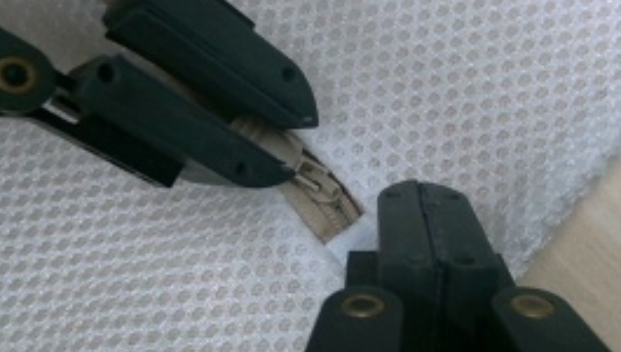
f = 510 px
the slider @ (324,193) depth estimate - 11.6 centimetres.
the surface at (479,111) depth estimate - 11.3 centimetres.
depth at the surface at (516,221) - 10.8 centimetres.
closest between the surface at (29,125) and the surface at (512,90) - The surface at (512,90).
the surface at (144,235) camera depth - 12.4 centimetres.
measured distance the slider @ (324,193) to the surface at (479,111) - 4.0 centimetres.
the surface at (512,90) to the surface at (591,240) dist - 3.8 centimetres.
